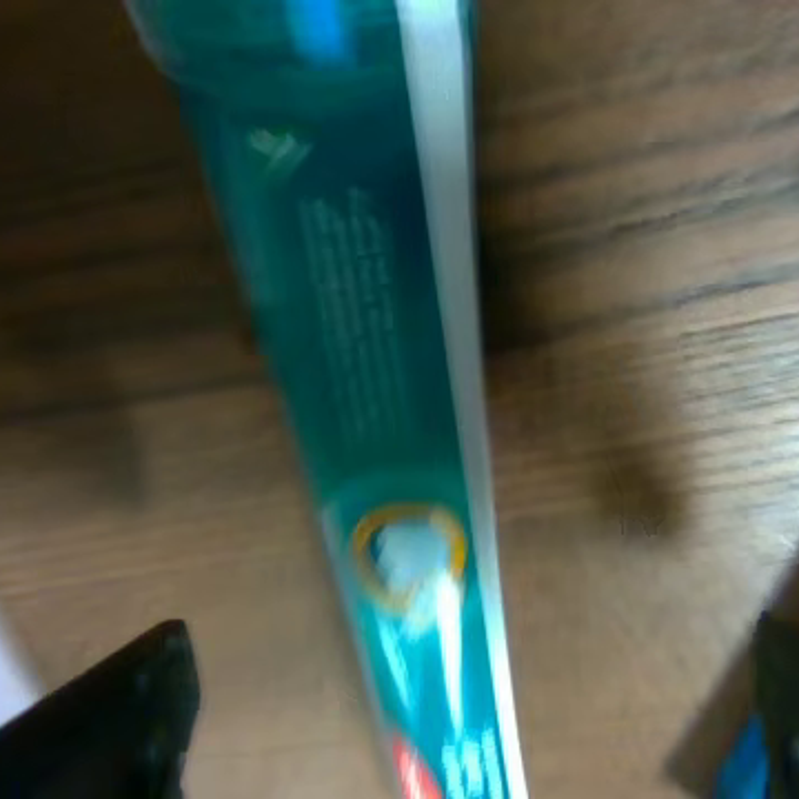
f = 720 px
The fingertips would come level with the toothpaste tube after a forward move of 0.5 inches.
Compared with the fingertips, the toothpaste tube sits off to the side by 0.6 inches left.
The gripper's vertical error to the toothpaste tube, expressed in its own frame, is 2.8 inches up.
